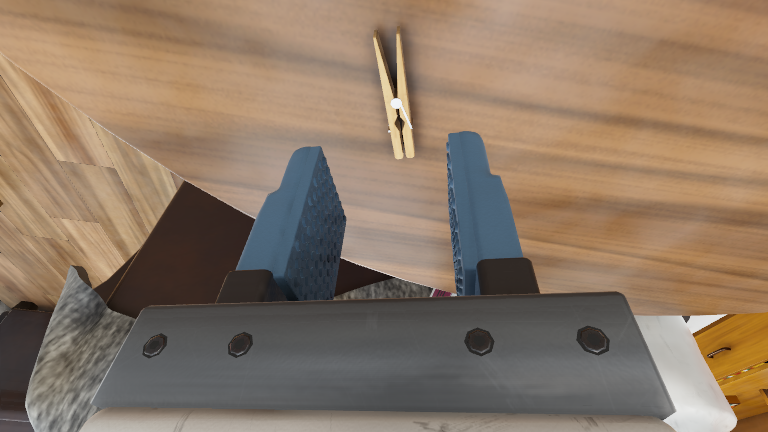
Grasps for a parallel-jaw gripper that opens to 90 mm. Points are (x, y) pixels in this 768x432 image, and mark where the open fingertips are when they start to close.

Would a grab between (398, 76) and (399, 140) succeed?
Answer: No

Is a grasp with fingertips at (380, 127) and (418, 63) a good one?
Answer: No

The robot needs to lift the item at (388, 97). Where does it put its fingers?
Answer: [[366, 101], [429, 93]]

